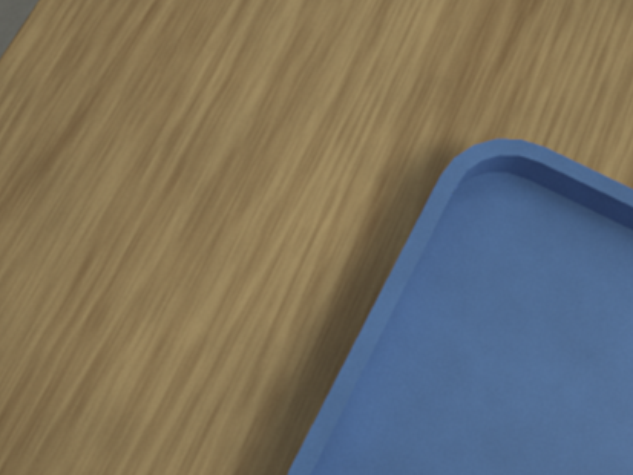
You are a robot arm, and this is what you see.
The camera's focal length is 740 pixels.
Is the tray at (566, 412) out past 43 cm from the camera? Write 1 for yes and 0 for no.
0
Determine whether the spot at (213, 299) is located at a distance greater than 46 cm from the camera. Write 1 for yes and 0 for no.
0
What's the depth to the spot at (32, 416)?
It's 26.0 cm away.
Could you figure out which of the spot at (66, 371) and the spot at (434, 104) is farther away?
The more distant is the spot at (434, 104).
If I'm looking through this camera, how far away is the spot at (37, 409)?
I'd say 26.1 cm.
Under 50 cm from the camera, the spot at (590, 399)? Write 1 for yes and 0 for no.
1
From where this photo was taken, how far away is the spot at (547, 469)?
Its depth is about 25.9 cm.
